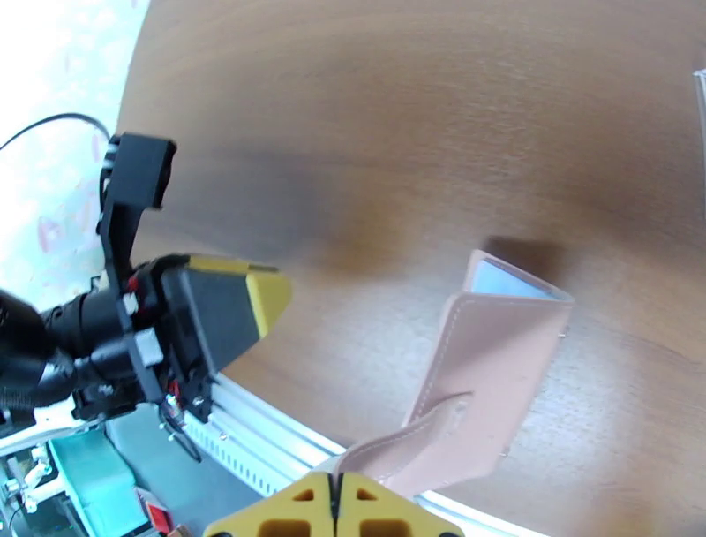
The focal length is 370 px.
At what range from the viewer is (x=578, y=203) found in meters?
0.182

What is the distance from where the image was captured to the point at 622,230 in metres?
0.168

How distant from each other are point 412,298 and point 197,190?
25.7cm

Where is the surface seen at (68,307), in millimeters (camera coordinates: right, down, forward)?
(-162, 8, 170)

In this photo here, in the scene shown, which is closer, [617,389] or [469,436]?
[469,436]

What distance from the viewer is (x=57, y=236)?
49.8cm

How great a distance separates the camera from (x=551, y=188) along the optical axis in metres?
0.190

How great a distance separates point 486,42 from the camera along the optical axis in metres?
0.190

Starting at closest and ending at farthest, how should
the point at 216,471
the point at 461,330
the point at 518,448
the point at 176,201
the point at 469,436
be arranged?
the point at 461,330 < the point at 469,436 < the point at 518,448 < the point at 176,201 < the point at 216,471

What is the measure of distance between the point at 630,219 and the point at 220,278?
0.235 metres

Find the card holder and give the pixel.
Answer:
[494,362]

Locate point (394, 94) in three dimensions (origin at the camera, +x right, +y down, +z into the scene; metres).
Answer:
(0.034, -0.141, 0.233)

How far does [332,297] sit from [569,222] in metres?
0.180

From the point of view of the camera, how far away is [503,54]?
18.6 cm

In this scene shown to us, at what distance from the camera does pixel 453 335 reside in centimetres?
12.0

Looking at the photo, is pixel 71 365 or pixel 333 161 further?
pixel 333 161

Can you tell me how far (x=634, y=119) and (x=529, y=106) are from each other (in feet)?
0.239

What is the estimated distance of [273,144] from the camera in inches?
11.73
